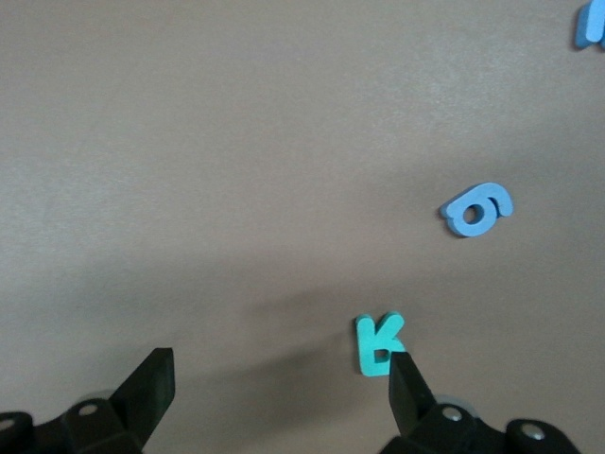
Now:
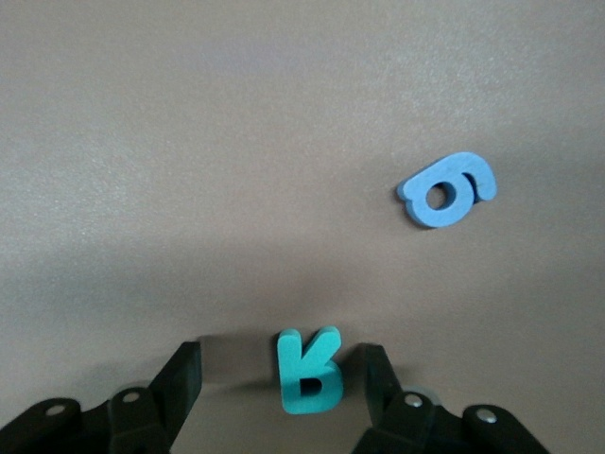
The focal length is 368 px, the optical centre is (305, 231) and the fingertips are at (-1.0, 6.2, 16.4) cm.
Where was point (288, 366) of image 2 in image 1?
[364, 341]
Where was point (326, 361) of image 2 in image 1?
[393, 337]
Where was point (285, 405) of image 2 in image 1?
[362, 369]
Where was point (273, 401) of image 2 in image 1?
[352, 368]
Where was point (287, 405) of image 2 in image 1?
[365, 369]
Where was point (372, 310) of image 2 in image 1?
[425, 298]
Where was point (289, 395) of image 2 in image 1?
[366, 362]
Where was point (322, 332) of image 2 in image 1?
[390, 315]
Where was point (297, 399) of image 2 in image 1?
[372, 365]
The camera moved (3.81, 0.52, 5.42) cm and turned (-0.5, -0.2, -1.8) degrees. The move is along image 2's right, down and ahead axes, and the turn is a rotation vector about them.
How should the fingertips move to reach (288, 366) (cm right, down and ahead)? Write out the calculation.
In image 1: (364, 341)
Lens distortion: small
With the camera's turn undone = (364, 341) rotated by (0.5, 0.2, 1.8) degrees = (362, 339)
Parallax in x = 362 − 288 = 74 px
Pixels from centre = 362 − 305 = 57 px
Depth = (focal length × move right − pixels from centre × move ahead) ÷ parallax = (368 × 3.81 − 57 × 5.42) ÷ 74 = (1402.08 − 308.94) ÷ 74 = 1093.14 ÷ 74 = 14.8 cm
Right of the camera = (x − centre x) × depth ÷ focal length = (288 − 305) × 14.8 ÷ 368 = -0.7 cm
Down from the camera = (y − centre y) × depth ÷ focal length = (366 − 231) × 14.8 ÷ 368 = 5.4 cm
From the fingertips = (right, down, depth) − fingertips = (-0.7, 5.4, 14.8) − (-1.0, 6.2, 16.4) = (0.3, -0.8, -1.6) cm
Would the fingertips close on that exact spot? yes
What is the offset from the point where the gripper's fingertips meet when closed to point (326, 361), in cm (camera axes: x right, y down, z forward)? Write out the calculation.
In image 1: (393, 337)
Lens distortion: small
With the camera's turn undone = (393, 337) rotated by (0.5, 0.2, 1.8) degrees = (391, 336)
Parallax in x = 391 − 326 = 65 px
Pixels from centre = 391 − 305 = 86 px
Depth = (focal length × move right − pixels from centre × move ahead) ÷ parallax = (368 × 3.81 − 86 × 5.42) ÷ 65 = (1402.08 − 466.12) ÷ 65 = 935.96 ÷ 65 = 14.4 cm
Right of the camera = (x − centre x) × depth ÷ focal length = (326 − 305) × 14.4 ÷ 368 = 0.8 cm
Down from the camera = (y − centre y) × depth ÷ focal length = (361 − 231) × 14.4 ÷ 368 = 5.1 cm
From the fingertips = (right, down, depth) − fingertips = (0.8, 5.1, 14.4) − (-1.0, 6.2, 16.4) = (1.8, -1.1, -2.0) cm
Would the fingertips close on that exact spot? maybe
